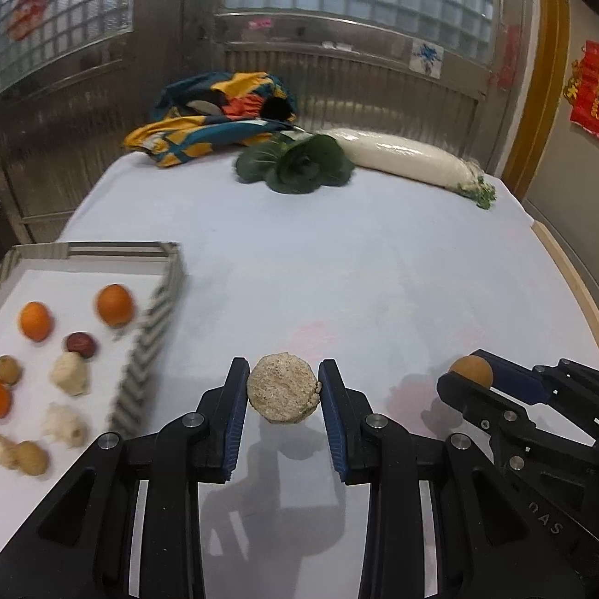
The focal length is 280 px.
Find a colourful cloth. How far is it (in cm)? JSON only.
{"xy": [256, 107], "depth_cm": 44.4}
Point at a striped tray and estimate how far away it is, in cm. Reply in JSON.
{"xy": [123, 419], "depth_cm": 12.9}
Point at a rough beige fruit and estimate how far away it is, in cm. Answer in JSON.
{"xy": [284, 390], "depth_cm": 10.7}
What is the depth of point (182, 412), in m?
0.161
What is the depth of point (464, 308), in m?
0.234
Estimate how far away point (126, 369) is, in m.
0.137
